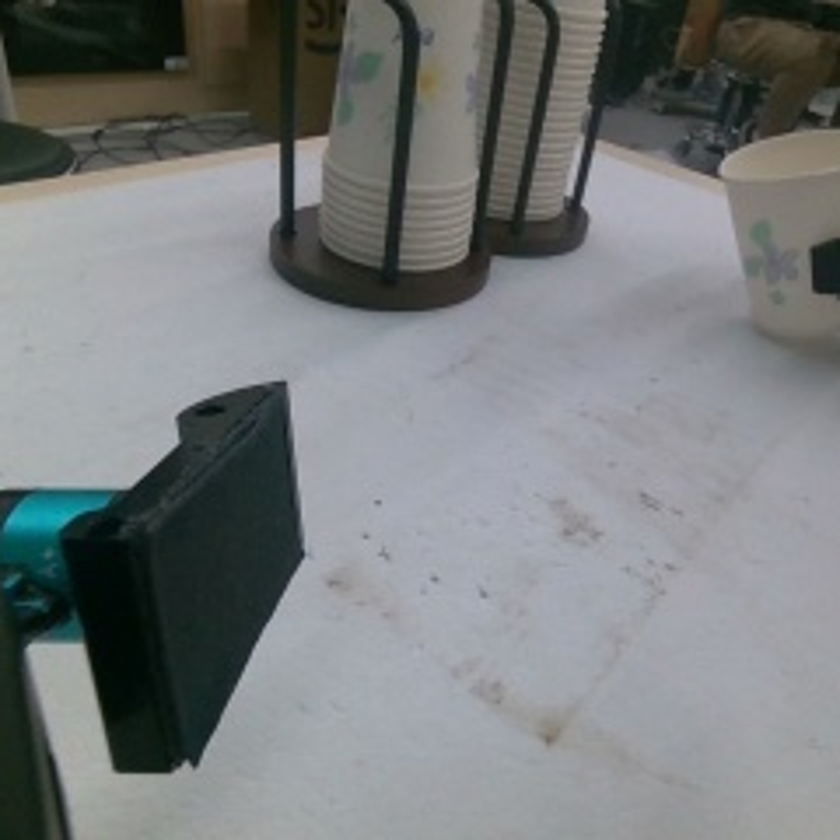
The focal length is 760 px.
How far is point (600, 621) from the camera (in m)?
0.21
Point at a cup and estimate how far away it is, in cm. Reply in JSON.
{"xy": [806, 225], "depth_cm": 33.7}
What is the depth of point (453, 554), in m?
0.22
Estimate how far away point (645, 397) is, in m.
0.32
